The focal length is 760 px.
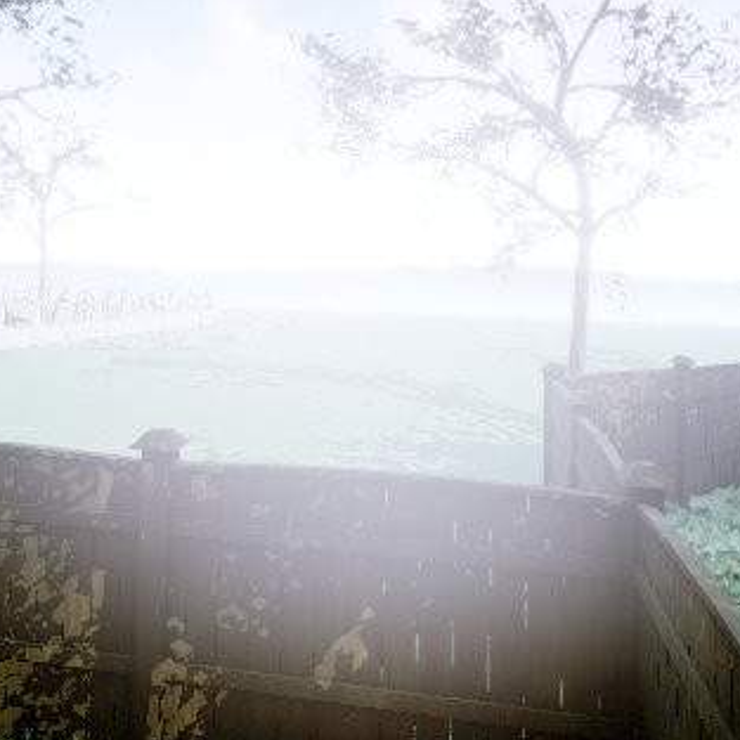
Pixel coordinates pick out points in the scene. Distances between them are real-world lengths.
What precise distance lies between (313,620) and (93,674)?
1.75 meters

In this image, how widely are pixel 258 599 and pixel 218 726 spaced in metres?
0.97

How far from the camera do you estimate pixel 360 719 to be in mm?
5659

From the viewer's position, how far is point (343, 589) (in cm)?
558

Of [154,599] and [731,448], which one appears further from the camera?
[731,448]

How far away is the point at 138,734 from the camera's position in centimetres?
584

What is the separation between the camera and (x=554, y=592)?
535 cm

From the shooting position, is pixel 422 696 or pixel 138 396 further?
pixel 138 396

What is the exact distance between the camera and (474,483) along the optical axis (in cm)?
532

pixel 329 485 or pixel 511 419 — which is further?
pixel 511 419

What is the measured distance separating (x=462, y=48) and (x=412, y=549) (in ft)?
53.3

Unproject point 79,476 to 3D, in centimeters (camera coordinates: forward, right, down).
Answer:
(579, -220, 76)

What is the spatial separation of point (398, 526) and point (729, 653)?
2453mm

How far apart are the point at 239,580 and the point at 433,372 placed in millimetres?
28510

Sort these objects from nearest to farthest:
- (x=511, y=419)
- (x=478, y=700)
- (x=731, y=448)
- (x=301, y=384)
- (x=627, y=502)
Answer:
(x=627, y=502)
(x=478, y=700)
(x=731, y=448)
(x=511, y=419)
(x=301, y=384)

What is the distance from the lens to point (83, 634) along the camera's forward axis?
592 cm

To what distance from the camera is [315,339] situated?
167 feet

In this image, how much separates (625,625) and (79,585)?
12.7 feet

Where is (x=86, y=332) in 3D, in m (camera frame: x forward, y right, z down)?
(42.85, -16.30, -2.34)

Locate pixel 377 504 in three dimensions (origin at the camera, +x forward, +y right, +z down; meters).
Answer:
(5.47, 0.04, 0.89)

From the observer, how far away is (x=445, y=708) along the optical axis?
5.52m

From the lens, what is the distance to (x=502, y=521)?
17.6ft

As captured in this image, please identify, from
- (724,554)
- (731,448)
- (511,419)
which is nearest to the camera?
(724,554)
